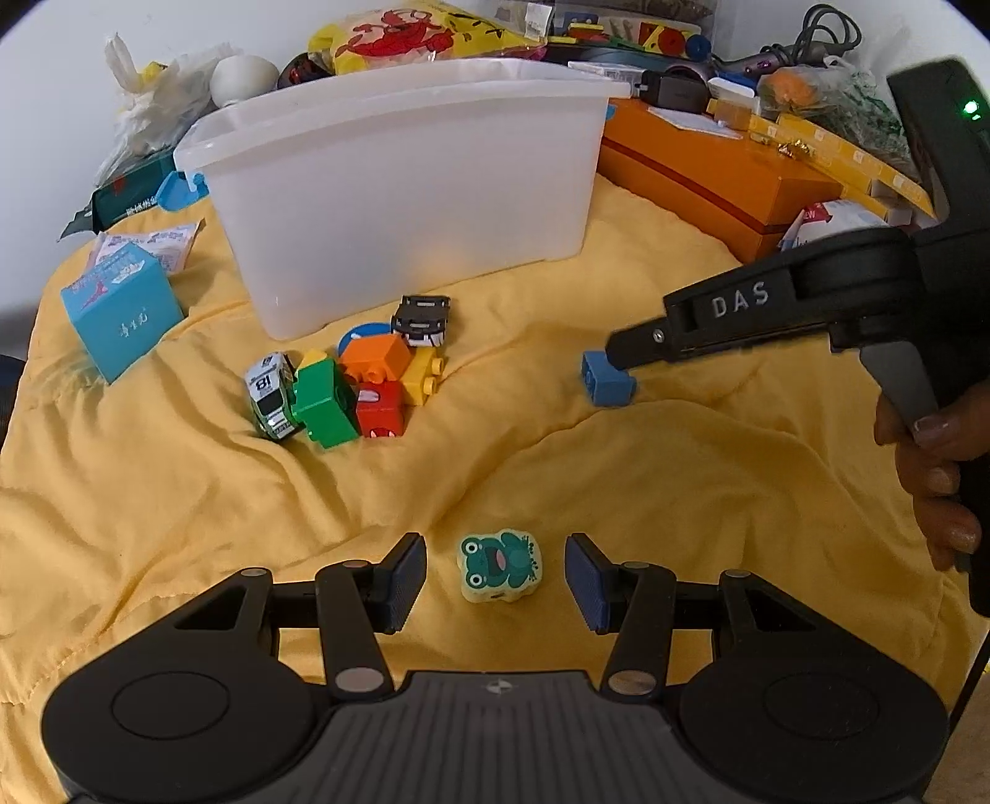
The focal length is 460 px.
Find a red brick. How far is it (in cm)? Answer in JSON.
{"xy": [381, 416], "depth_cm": 21.3}
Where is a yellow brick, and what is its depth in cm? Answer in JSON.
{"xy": [424, 378], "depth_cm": 22.7}
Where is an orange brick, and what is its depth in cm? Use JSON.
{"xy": [375, 360], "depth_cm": 21.2}
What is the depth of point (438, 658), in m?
0.15
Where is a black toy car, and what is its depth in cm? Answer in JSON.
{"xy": [421, 319], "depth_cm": 24.4}
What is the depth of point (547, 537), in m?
0.19
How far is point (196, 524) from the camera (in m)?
0.18
